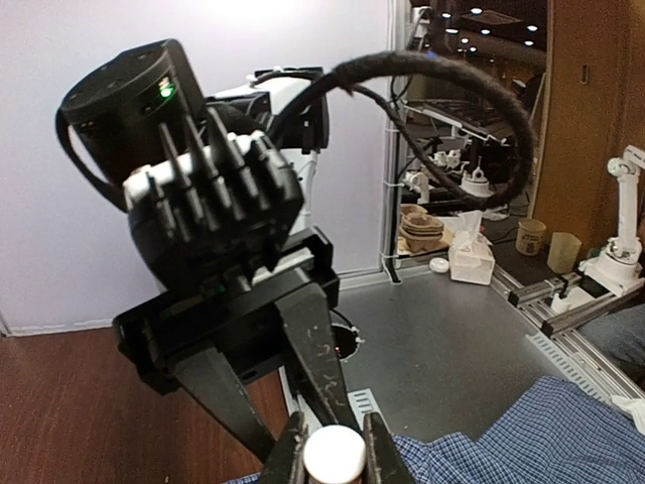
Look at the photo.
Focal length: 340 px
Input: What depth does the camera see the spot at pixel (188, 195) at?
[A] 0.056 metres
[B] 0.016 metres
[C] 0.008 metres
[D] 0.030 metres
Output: [A]
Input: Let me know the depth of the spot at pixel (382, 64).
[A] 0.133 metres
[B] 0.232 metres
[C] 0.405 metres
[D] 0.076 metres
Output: [D]
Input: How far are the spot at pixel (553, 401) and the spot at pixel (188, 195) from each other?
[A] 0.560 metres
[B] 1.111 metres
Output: [A]
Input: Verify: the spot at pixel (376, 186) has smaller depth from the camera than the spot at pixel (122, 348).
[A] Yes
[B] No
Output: [B]
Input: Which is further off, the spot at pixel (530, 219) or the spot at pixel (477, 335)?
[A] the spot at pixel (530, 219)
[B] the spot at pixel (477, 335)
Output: [A]
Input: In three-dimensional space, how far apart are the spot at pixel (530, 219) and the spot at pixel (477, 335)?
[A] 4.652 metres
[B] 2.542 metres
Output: [B]
